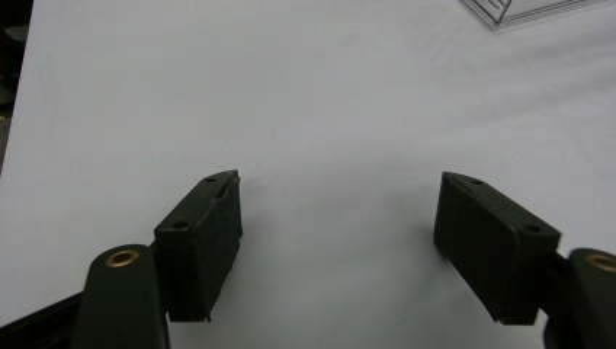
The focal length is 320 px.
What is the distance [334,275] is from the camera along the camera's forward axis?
107mm

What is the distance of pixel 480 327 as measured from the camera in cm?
8.7

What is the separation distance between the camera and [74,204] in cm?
12.2

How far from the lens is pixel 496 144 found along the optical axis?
0.420ft

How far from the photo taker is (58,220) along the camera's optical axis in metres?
0.118

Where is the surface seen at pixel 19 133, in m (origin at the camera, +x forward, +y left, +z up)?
(0.138, 0.127, 0.018)

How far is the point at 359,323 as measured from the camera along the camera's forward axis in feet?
0.333

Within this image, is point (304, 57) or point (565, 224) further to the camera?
point (304, 57)

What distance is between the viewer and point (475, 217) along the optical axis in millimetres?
76

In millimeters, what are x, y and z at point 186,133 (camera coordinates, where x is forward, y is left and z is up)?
(136, 52, 18)

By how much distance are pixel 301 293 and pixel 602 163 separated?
4.91 inches

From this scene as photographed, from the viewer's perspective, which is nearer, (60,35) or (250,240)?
(250,240)

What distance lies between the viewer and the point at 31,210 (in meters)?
0.120

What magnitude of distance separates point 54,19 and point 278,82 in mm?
137

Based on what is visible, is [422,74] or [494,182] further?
[422,74]

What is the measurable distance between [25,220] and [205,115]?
7.9 cm

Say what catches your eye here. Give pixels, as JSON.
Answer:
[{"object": "box", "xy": [523, 7]}]

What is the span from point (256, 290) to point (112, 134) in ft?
0.306
